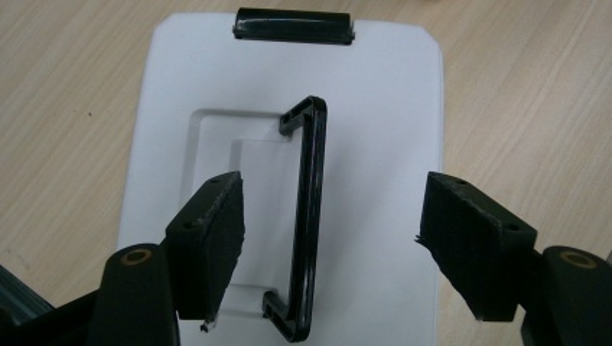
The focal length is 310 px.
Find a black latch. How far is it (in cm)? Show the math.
Position in the image: (292, 25)
Edge pixels: (234, 23), (353, 29)
Apparent size = √((353 - 234)² + (29 - 23)²) = 119 px
Real size ≈ 6.9 cm
Distance from the camera = focal length × real size / apparent size = 310 × 6.9 / 119 = 18.0 cm
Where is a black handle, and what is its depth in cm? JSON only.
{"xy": [309, 216], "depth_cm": 12.8}
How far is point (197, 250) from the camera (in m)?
0.071
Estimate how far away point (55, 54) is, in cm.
21.6
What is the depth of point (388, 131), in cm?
17.5
